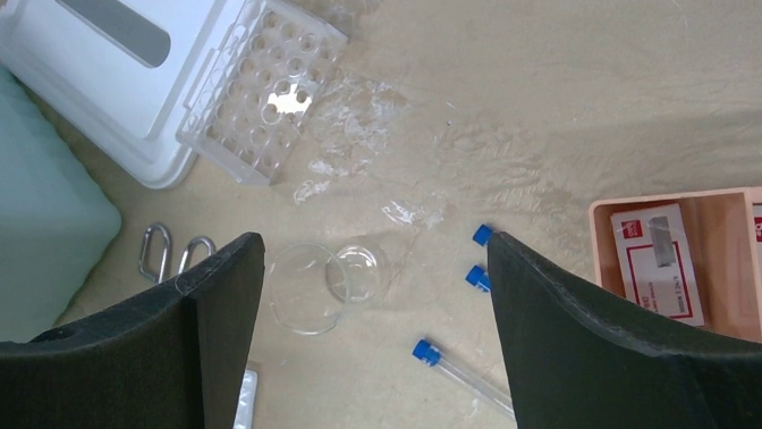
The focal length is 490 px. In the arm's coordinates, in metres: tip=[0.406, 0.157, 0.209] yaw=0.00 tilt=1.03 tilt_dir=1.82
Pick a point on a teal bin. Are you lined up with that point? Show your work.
Teal bin: pixel (5, 218)
Where the gripper would land if lowered straight down: (486, 237)
Gap right in the picture ≈ -0.302 m
Gap up in the picture ≈ 0.012 m
Picture right, in the arm's axes = (cos(yaw), sin(yaw)) = (cos(0.00), sin(0.00)) = (1.000, 0.000)
Picture up, in the arm's axes = (-sin(yaw), cos(yaw)) = (0.000, 1.000)
Move = gap right · picture right + gap up · picture up = -0.302 · (1.000, 0.000) + 0.012 · (0.000, 1.000) = (-0.302, 0.012) m
New position = tip + move = (0.406, 0.157) + (-0.302, 0.012) = (0.104, 0.169) m
Length of the move = √((-0.302)² + 0.012²) = 0.302 m
Lined up (within 0.02 m)? 0.302 ≥ 0.02, so no
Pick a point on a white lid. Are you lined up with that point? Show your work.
White lid: pixel (118, 14)
Where the gripper would land if lowered straight down: (486, 237)
Gap right in the picture ≈ -0.318 m
Gap up in the picture ≈ 0.198 m
Picture right, in the arm's axes = (cos(yaw), sin(yaw)) = (cos(0.00), sin(0.00)) = (1.000, 0.000)
Picture up, in the arm's axes = (-sin(yaw), cos(yaw)) = (0.000, 1.000)
Move = gap right · picture right + gap up · picture up = -0.318 · (1.000, 0.000) + 0.198 · (0.000, 1.000) = (-0.318, 0.198) m
New position = tip + move = (0.406, 0.157) + (-0.318, 0.198) = (0.088, 0.355) m
Length of the move = √((-0.318)² + 0.198²) = 0.375 m
Lined up (within 0.02 m)? 0.375 ≥ 0.02, so no
